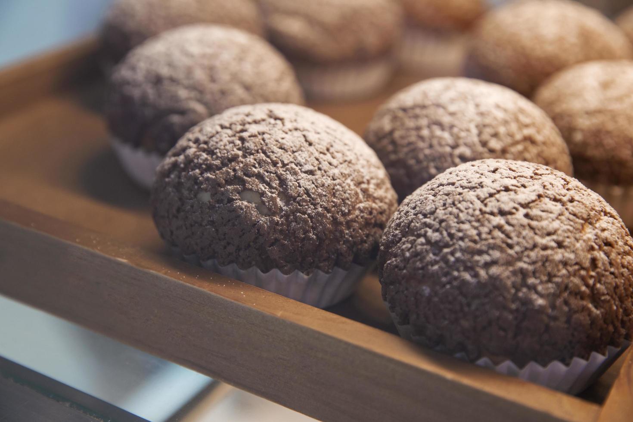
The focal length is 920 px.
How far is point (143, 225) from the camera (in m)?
0.391
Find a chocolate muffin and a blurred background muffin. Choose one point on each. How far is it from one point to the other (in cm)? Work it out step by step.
Chocolate muffin: pixel (274, 195), depth ≈ 32.0 cm
Blurred background muffin: pixel (459, 131), depth ≈ 35.9 cm
Offset in the image plane ≈ 7.5 cm
Depth offset = 35.9 - 32.0 = 3.9 cm
Distance = √(offset in the image plane² + depth offset²) = √(7.5² + 3.9²) = 8.5 cm
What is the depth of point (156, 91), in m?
0.398
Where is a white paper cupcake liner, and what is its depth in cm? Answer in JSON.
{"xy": [545, 374], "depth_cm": 29.0}
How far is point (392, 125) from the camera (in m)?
0.375
